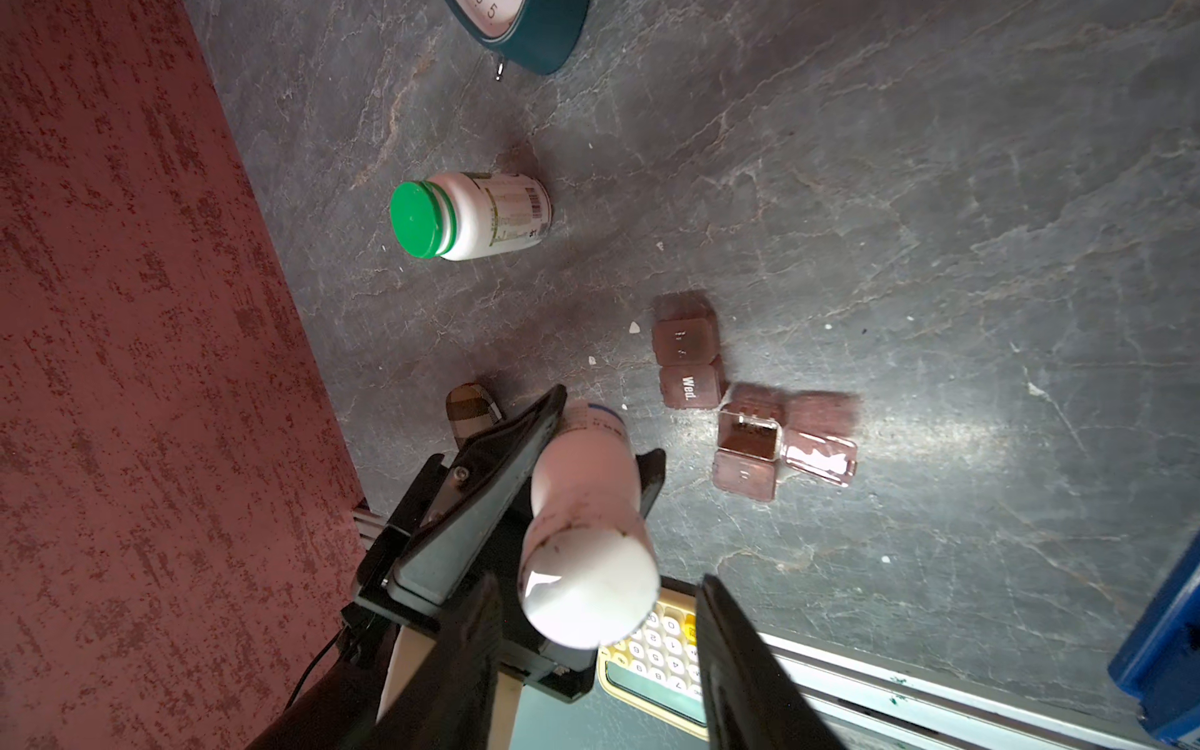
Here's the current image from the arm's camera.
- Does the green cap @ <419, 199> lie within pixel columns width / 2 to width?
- No.
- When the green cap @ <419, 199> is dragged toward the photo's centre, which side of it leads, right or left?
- Right.
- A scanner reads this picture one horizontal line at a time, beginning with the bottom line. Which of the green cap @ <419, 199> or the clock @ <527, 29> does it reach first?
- The green cap.
